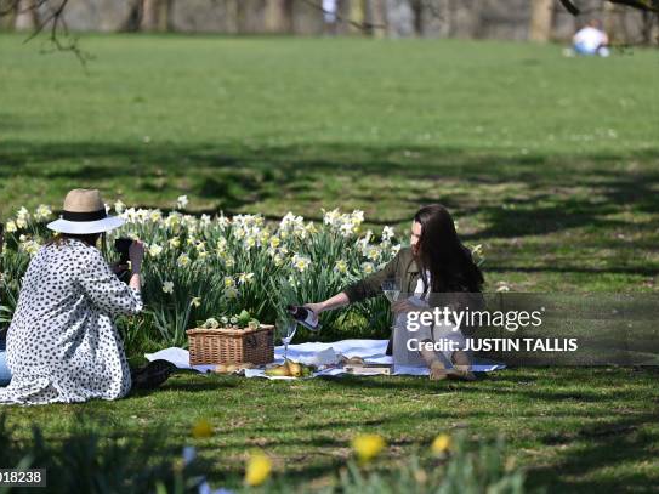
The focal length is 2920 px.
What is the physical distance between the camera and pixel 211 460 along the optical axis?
10.6 metres

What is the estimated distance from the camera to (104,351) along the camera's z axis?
13.6 meters

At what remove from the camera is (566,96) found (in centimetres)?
5626

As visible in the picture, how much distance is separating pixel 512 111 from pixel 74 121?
9407mm

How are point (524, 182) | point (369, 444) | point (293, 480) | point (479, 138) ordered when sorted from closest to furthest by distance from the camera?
1. point (369, 444)
2. point (293, 480)
3. point (524, 182)
4. point (479, 138)

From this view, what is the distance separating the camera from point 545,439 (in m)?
11.8

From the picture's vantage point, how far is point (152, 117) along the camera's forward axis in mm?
46840

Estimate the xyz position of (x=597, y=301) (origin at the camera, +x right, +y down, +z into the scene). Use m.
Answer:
(1.82, 0.37, 19.82)

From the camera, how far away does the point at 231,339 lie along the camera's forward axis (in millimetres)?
15171

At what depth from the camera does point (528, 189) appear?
3133 cm

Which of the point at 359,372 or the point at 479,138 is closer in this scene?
the point at 359,372

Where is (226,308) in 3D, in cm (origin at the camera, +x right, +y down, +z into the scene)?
(-59, 36, 1684)

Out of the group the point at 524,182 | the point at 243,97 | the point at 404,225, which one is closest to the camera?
the point at 404,225

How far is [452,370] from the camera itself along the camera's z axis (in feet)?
47.9

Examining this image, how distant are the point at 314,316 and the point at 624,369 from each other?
166 cm

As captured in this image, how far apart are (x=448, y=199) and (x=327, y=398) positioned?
15993 millimetres

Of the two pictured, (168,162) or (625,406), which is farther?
(168,162)

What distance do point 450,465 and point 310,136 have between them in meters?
33.1

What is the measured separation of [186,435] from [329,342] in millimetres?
5133

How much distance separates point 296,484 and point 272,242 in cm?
773

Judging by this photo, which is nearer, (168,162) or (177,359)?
(177,359)

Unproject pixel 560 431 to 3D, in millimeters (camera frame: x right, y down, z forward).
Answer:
(954, 763, 12080)

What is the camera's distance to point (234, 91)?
190ft
